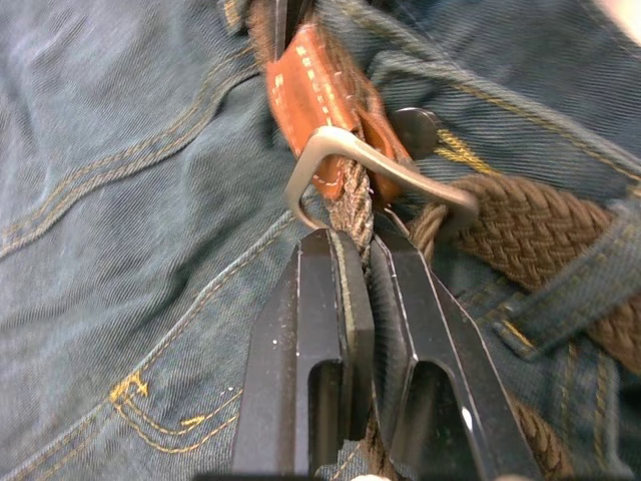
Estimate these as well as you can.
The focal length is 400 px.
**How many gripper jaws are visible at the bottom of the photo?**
There are two gripper jaws.

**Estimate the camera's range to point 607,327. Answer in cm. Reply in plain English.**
Looking through the camera, point 607,327 is about 9.2 cm away.

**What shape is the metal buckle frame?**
Roughly rectangular with rounded corners

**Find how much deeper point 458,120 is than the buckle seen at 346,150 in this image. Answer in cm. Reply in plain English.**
With the buckle seen at 346,150 set to zero depth, point 458,120 sits at 2.7 cm.

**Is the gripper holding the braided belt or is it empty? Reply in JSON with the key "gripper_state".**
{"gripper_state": "holding the braided belt"}

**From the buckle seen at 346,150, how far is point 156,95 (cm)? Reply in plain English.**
The 3D distance between the buckle seen at 346,150 and point 156,95 comes to 11.4 cm.

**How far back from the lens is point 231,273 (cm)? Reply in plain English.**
The depth at point 231,273 is 13.9 cm.

